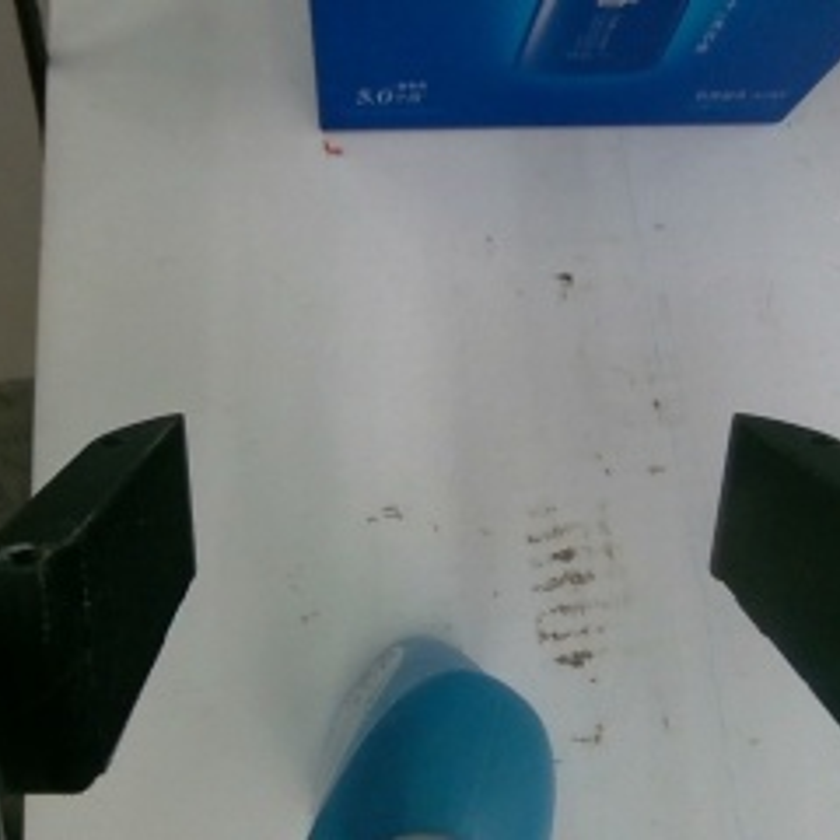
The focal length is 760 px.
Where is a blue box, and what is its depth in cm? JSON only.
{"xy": [425, 61], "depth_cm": 34.2}
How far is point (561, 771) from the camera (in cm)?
32.4
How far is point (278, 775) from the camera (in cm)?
32.0
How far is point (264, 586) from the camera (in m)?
0.338
